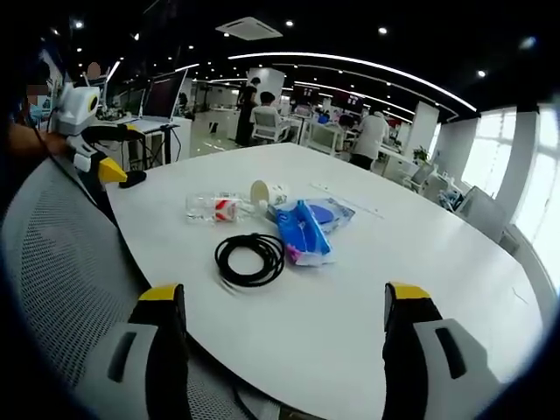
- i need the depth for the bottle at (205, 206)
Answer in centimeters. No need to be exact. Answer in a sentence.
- Looking through the camera, the bottle at (205, 206) is about 35 centimeters away.
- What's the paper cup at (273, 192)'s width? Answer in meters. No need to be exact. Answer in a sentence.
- The paper cup at (273, 192) has a width of 0.05 meters.
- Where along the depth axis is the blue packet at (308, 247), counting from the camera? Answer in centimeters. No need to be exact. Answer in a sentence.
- In camera coordinates, the blue packet at (308, 247) has a depth of 32 centimeters.
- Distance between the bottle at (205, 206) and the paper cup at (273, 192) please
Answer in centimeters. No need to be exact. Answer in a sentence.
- The 3D distance between the bottle at (205, 206) and the paper cup at (273, 192) comes to 16 centimeters.
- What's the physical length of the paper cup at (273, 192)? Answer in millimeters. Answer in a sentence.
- Physically, the paper cup at (273, 192) is about 90 millimeters in length.
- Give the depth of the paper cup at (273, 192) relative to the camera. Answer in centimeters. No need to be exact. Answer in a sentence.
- From the lens, the paper cup at (273, 192) is about 43 centimeters away.
